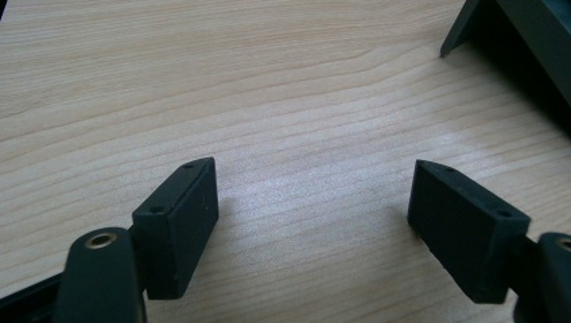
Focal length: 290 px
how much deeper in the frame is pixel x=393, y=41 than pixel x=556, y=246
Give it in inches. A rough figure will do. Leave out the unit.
4
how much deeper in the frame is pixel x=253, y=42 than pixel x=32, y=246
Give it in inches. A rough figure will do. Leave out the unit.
2
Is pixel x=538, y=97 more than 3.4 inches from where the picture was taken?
yes
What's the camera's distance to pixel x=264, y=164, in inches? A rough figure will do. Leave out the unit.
5
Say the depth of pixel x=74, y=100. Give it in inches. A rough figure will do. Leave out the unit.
5
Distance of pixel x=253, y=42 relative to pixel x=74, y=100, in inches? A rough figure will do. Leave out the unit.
4
